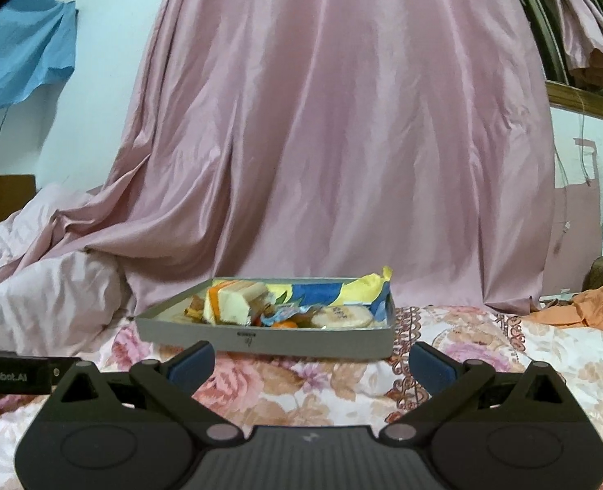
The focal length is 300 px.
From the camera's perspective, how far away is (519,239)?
53.7 centimetres

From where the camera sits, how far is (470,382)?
0.227 ft

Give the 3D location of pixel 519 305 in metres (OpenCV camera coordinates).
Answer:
(0.428, 0.110, 0.476)

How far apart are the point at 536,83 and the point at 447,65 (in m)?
0.22

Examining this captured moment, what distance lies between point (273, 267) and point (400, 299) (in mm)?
295

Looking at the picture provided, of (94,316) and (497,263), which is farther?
(497,263)

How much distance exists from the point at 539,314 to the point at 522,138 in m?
0.37

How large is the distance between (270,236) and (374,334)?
43.8 cm

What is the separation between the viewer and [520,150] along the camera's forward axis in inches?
19.82

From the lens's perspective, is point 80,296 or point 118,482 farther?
point 80,296

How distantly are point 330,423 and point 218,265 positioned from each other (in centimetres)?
42.8

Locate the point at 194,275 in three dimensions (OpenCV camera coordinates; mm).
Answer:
(-234, 63, 629)

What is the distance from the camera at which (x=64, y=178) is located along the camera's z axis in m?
0.99

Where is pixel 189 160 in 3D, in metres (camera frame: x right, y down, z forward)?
(-0.256, -0.197, 0.647)

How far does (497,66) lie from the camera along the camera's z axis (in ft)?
1.65

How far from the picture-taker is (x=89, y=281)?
1.495 ft

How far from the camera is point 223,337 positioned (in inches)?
13.41

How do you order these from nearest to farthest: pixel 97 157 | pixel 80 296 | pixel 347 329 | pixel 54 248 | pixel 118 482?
1. pixel 118 482
2. pixel 347 329
3. pixel 80 296
4. pixel 54 248
5. pixel 97 157

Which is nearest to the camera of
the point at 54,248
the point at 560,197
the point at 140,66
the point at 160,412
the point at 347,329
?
the point at 160,412

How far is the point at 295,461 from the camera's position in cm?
4.4

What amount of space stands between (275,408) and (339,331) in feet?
0.41

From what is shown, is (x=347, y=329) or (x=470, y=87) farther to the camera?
(x=470, y=87)

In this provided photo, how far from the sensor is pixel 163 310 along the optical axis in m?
0.45
